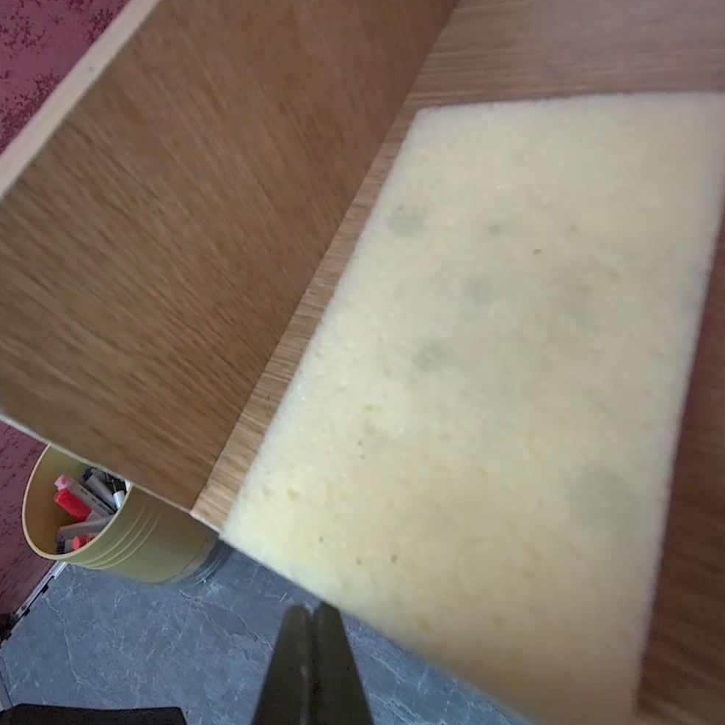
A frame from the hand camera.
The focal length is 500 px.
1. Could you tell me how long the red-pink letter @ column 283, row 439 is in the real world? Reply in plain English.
No red-pink letter in view, so I can't say.
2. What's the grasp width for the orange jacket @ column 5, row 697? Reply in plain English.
I'd need a view that shows the orange jacket, and this one doesn't.
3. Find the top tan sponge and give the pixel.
column 484, row 384
